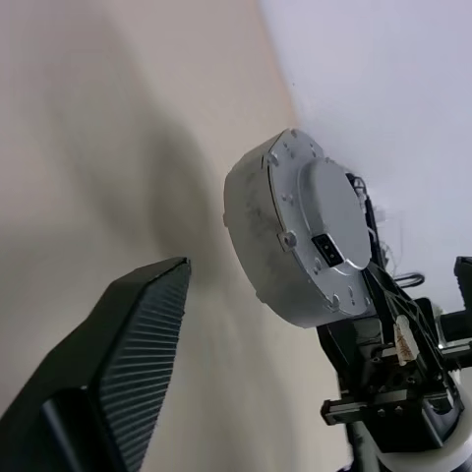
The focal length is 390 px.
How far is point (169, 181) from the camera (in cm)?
21.2
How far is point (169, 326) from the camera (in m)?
0.09
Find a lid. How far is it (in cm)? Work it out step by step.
Position in the image: (338, 211)
Edge pixels: (313, 159), (354, 267)
Apparent span = sqrt((354 - 313)^2 + (267 - 159)^2) = 116 px
Actual span: about 4.7 cm
Distance from the camera = focal length * actual span / apparent span = 390 * 4.7 / 116 = 15.8 cm
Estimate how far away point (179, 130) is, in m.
0.23
